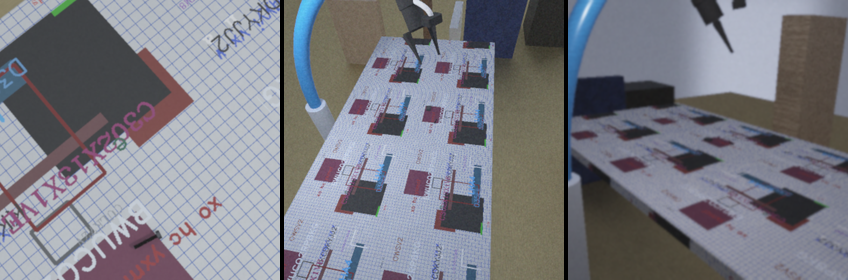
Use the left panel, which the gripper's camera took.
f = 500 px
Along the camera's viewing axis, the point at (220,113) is 42cm out.
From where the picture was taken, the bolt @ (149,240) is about 40cm away.
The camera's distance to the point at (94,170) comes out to 42cm.
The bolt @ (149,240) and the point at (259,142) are 12cm apart.
